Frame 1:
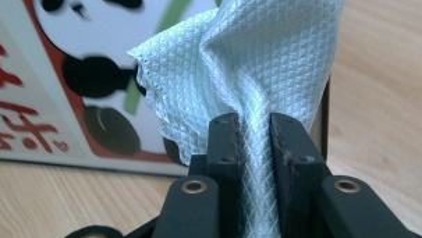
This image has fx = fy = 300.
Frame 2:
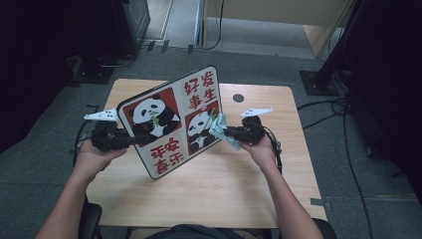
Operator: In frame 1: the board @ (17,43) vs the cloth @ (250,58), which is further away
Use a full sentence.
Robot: Of the board @ (17,43) and the cloth @ (250,58), the camera is farther from the board.
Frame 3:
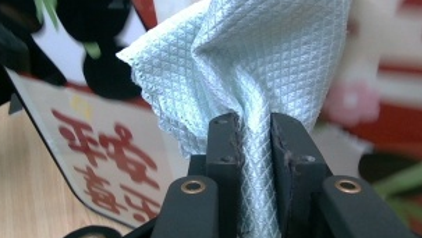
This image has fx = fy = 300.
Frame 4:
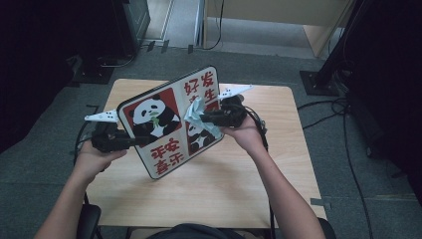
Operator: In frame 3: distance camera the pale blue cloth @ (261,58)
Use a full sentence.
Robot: Seen from the camera, the pale blue cloth @ (261,58) lies at a depth of 93 mm.
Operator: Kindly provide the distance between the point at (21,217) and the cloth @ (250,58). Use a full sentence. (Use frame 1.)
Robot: The distance separating the point at (21,217) and the cloth @ (250,58) is roughly 228 mm.
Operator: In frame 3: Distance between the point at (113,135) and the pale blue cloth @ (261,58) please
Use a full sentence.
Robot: From the point at (113,135) to the pale blue cloth @ (261,58) it is 143 mm.
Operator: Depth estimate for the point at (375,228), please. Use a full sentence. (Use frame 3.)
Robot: Relative to the camera, the point at (375,228) sits at a depth of 55 mm.
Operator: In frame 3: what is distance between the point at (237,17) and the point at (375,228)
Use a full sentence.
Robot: From the point at (237,17) to the point at (375,228) it is 62 mm.
